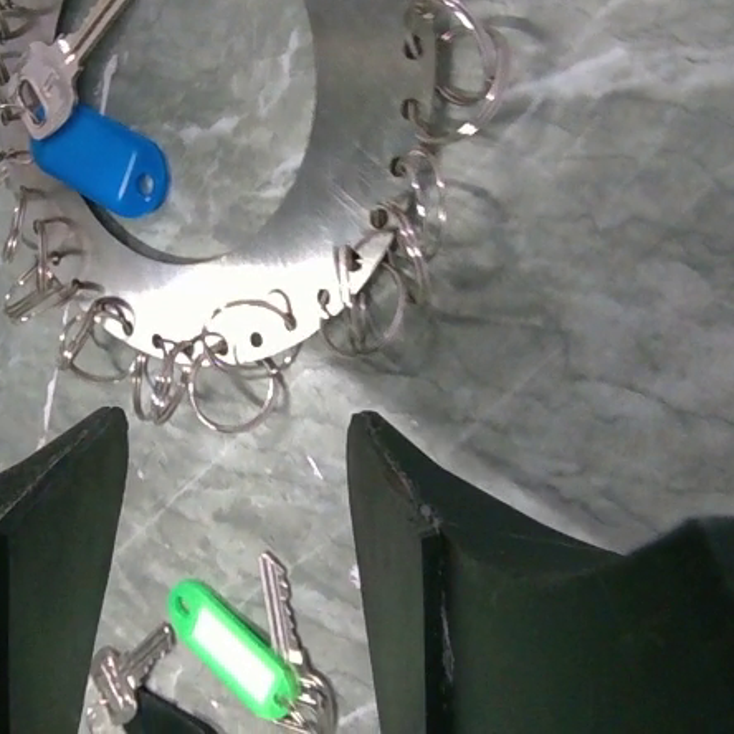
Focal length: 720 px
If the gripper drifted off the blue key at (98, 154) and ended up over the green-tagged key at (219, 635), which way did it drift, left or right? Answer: right
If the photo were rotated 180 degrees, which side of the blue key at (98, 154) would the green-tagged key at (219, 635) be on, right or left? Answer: left
